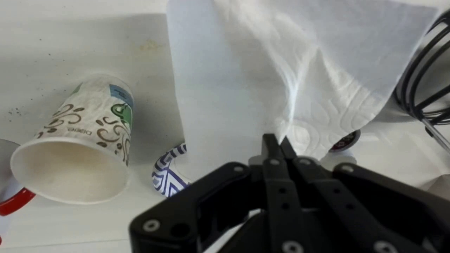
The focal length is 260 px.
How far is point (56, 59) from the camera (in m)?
0.265
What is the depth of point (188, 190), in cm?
10.6
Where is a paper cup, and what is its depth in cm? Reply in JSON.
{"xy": [89, 122], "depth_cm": 21.5}
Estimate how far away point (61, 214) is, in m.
0.453
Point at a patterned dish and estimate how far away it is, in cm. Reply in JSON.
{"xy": [168, 175], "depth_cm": 38.0}
